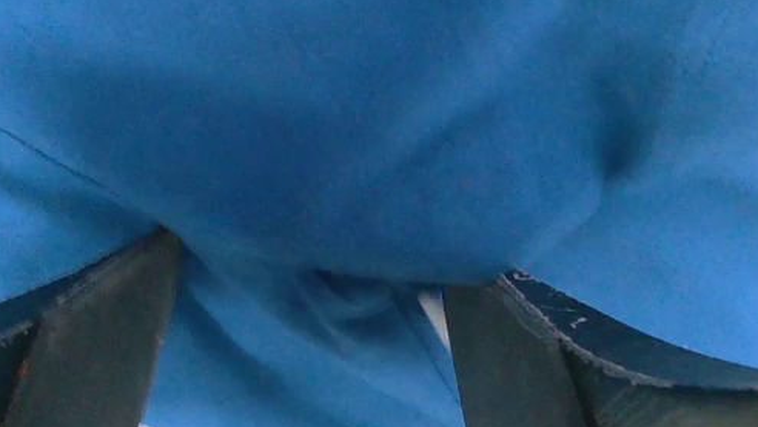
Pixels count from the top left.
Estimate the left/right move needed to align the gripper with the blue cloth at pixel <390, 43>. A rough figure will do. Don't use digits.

right two centimetres

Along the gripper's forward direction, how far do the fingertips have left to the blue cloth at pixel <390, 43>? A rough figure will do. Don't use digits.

two centimetres

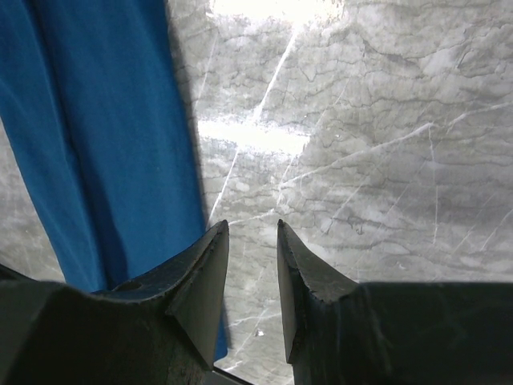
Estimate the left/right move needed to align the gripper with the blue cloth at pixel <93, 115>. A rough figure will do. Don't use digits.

left thirteen centimetres

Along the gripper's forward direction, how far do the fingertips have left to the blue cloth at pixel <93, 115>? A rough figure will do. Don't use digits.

twelve centimetres

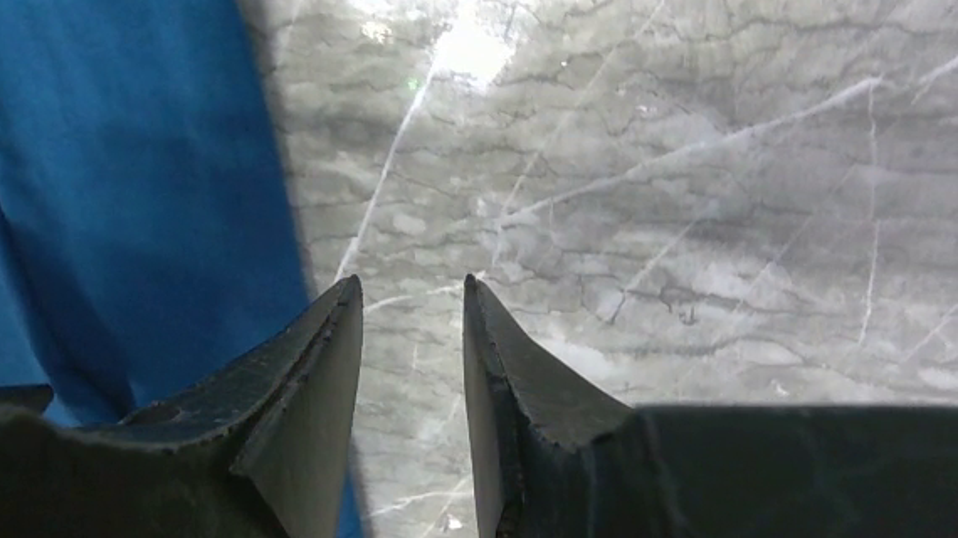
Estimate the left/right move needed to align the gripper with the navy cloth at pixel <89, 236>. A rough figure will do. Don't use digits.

left twelve centimetres

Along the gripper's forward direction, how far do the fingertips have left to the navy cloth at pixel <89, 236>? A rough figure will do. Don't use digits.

six centimetres

